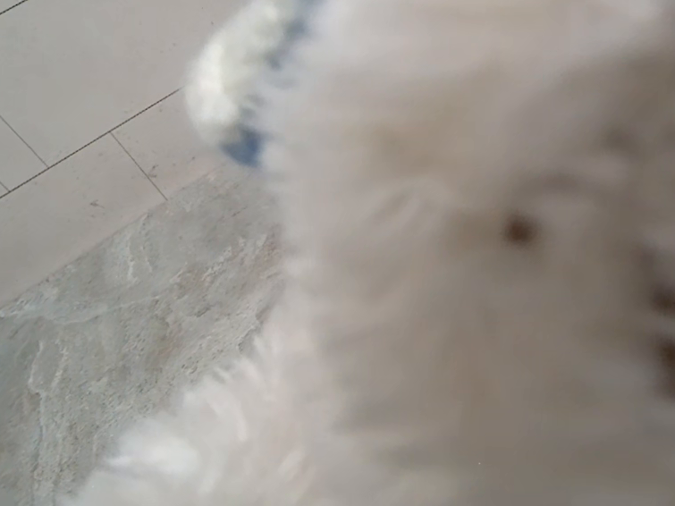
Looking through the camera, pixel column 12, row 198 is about 0.645m away.
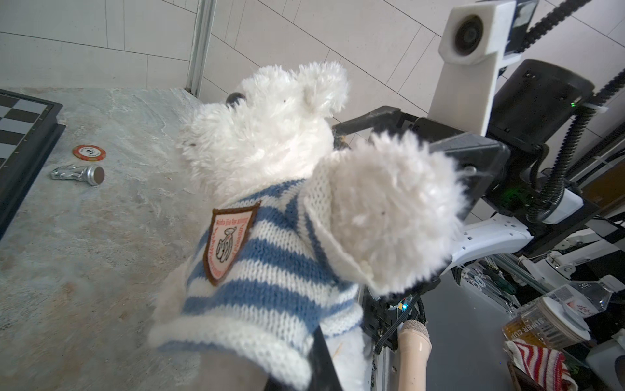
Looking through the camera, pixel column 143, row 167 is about 0.405m away.
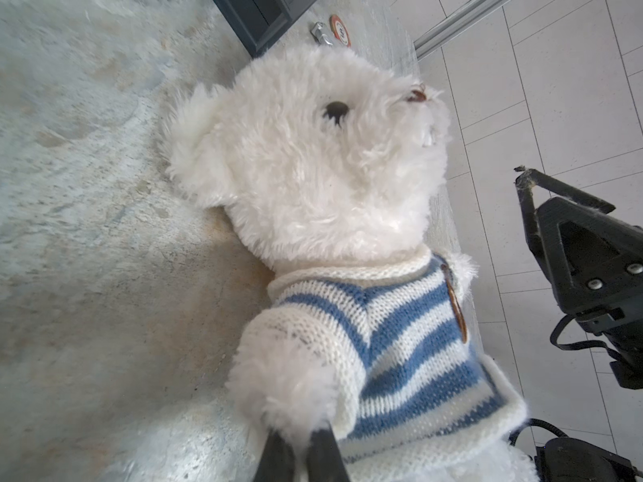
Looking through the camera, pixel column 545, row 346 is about 0.615m away.
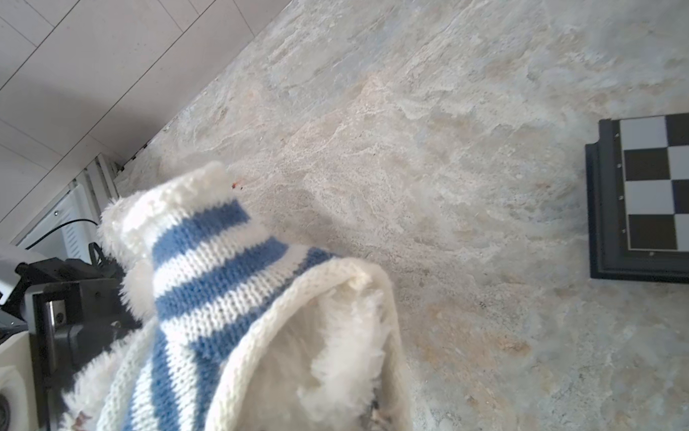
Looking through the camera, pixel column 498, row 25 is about 0.457m away.
